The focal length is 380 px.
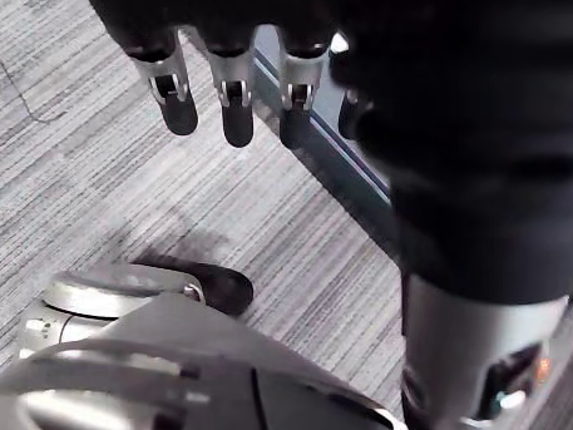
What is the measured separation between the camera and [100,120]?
1.791ft

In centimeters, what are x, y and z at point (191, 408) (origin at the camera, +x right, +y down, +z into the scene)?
(-2.9, 5.9, 11.3)

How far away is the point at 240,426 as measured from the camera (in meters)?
0.110

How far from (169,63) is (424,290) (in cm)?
10.9

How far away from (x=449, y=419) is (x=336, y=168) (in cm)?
46.9

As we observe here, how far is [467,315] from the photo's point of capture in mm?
79

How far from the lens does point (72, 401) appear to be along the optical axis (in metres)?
0.110

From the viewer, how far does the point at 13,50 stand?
1.743ft

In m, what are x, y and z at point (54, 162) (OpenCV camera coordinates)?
(-0.320, -0.072, 0.522)

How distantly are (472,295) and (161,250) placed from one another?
51.1 centimetres

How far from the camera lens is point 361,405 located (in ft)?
0.486

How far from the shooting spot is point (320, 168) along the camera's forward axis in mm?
616

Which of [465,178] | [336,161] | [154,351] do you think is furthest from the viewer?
[336,161]

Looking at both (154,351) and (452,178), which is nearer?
(452,178)

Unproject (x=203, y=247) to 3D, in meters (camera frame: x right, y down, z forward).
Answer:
(-0.121, 0.048, 0.553)

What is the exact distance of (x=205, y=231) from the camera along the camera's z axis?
0.557 meters

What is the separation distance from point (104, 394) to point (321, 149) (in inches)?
18.52

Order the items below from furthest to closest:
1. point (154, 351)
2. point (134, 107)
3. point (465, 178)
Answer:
point (134, 107)
point (154, 351)
point (465, 178)

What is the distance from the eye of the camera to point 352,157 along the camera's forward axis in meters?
0.480

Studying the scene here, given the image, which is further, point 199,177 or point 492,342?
point 199,177

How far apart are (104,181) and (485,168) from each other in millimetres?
555

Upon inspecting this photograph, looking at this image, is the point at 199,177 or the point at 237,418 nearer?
the point at 237,418

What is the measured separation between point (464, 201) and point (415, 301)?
1.23 inches
